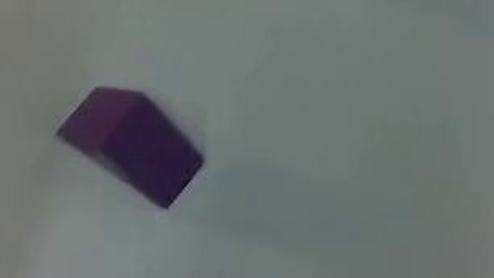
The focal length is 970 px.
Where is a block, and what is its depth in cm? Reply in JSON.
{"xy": [130, 145], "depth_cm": 38.2}
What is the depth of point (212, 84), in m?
0.43
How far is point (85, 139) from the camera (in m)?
0.39
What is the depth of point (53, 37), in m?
0.43
